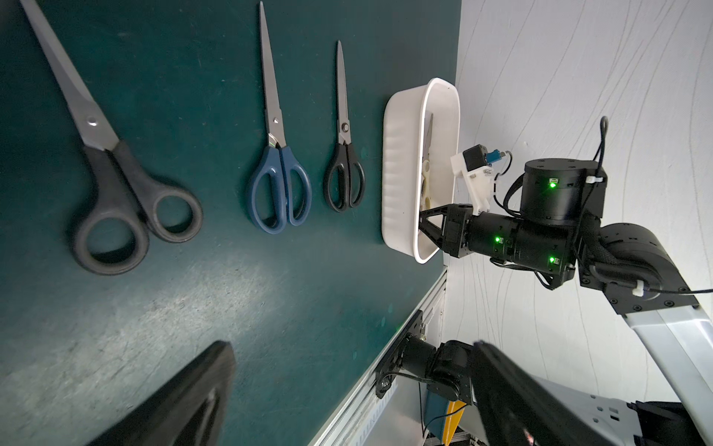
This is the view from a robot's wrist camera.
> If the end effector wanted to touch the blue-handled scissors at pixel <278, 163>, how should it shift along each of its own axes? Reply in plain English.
Measured from the fingertips in the gripper's frame, the blue-handled scissors at pixel <278, 163> lie 0.063 m left, 0.029 m up and 0.145 m forward.
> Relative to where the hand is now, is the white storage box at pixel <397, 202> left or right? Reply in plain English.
Pretty sure it's right.
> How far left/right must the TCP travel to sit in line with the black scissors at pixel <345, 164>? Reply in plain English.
For the black scissors at pixel <345, 164>: 0.008 m left.
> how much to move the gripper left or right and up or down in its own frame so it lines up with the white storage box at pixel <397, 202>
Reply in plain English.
To center the white storage box at pixel <397, 202> on the tool axis, the gripper moves 0.064 m right and 0.056 m down.
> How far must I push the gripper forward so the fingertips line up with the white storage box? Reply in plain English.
0.262 m ahead.
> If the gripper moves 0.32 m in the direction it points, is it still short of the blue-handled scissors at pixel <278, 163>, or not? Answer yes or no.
no
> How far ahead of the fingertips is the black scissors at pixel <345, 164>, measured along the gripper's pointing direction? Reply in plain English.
I'd say 0.216 m.
